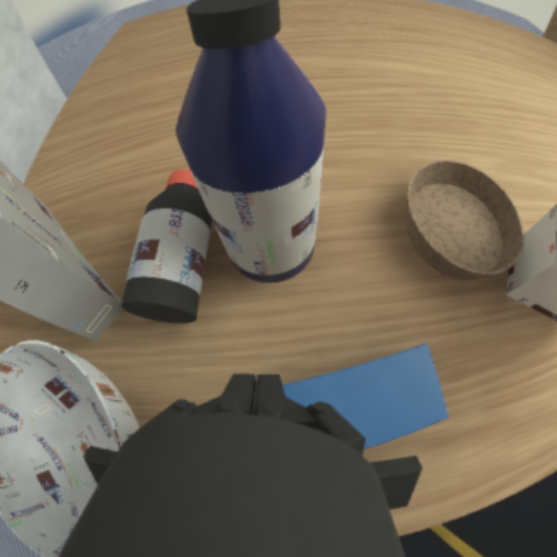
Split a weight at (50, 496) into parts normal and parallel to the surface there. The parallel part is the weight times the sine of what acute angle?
52°

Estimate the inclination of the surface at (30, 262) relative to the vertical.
0°

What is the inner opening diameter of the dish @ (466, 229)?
10 centimetres

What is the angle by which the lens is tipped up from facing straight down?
22°

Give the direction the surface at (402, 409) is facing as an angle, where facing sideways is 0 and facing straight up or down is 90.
90°

